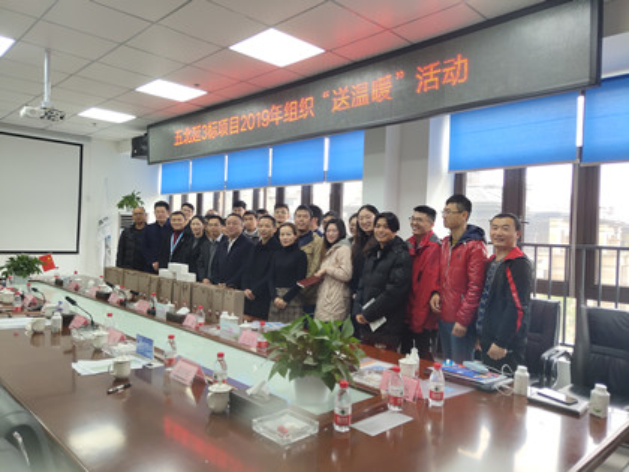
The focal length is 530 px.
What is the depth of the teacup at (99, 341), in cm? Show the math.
Endpoints: (100, 330), (100, 349)
Physical size ~ 11.4 cm
Apparent size = 349 - 330 = 19 px
Distance from the camera = focal length * physical size / apparent size = 530 * 11.4 / 19 = 318.0 cm
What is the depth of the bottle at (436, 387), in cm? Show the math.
Endpoints: (437, 362), (435, 407)
Physical size ~ 19.2 cm
Apparent size = sqrt((437 - 435)**2 + (407 - 362)**2) = 45 px
Distance from the camera = focal length * physical size / apparent size = 530 * 19.2 / 45 = 226.1 cm
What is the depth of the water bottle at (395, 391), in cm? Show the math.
Endpoints: (395, 365), (395, 411)
Physical size ~ 19.9 cm
Apparent size = 411 - 365 = 46 px
Distance from the camera = focal length * physical size / apparent size = 530 * 19.9 / 46 = 229.3 cm
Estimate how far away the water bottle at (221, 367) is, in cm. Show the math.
Endpoints: (220, 351), (220, 382)
Physical size ~ 14.1 cm
Apparent size = 382 - 351 = 31 px
Distance from the camera = focal length * physical size / apparent size = 530 * 14.1 / 31 = 241.1 cm
